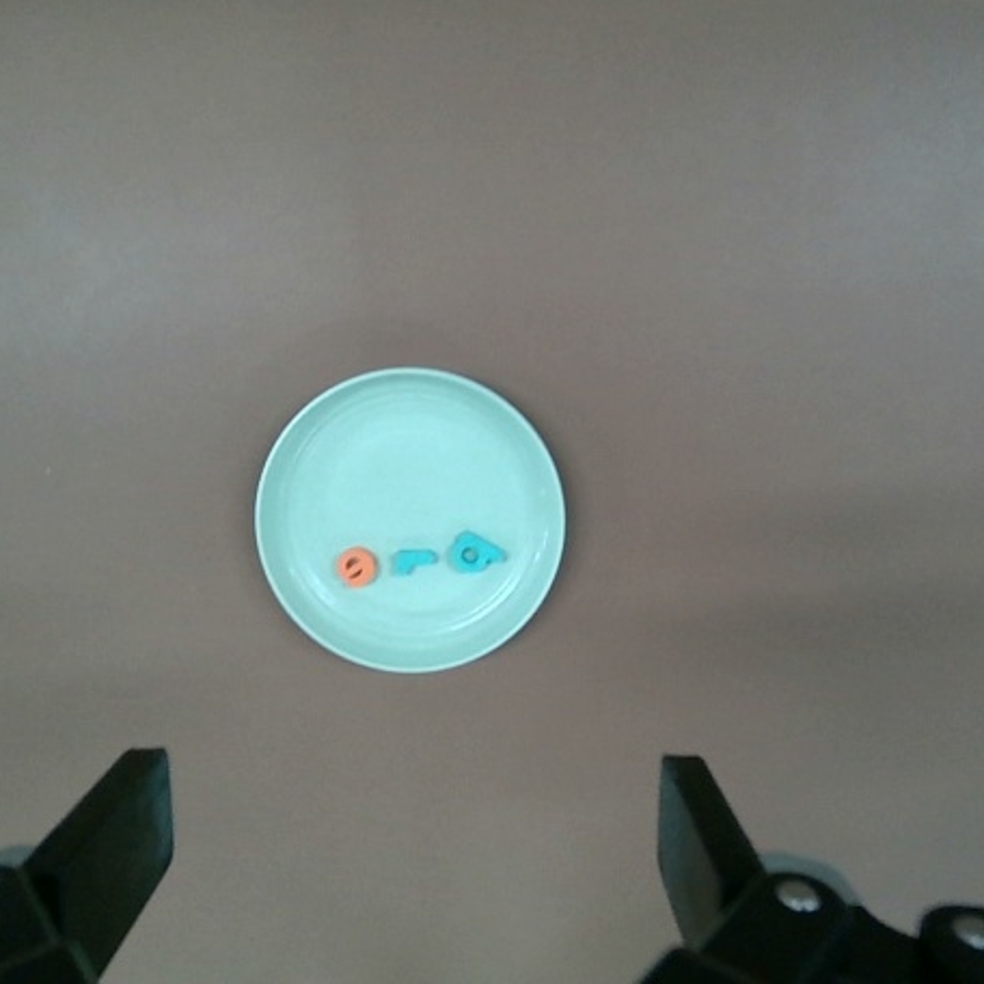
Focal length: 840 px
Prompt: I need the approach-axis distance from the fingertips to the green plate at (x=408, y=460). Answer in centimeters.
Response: 38.9 centimeters

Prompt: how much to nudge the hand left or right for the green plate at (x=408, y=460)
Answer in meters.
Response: Left: 0.031 meters

